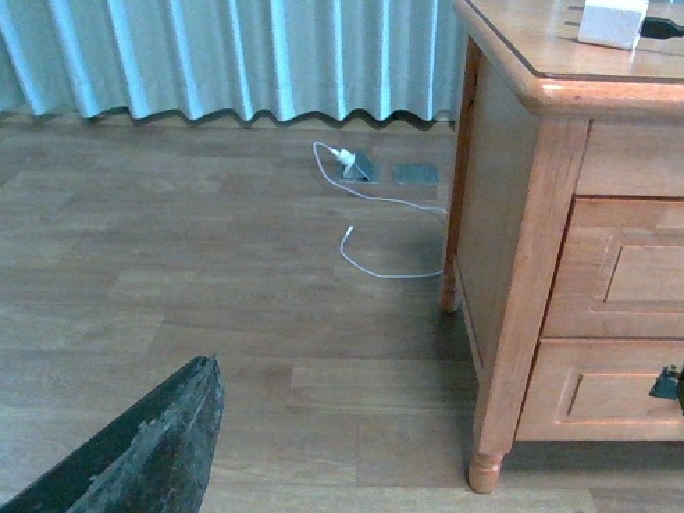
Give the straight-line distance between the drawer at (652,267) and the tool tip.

17.3 in

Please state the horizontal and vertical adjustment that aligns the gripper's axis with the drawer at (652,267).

right by 8.8 in / down by 6.7 in

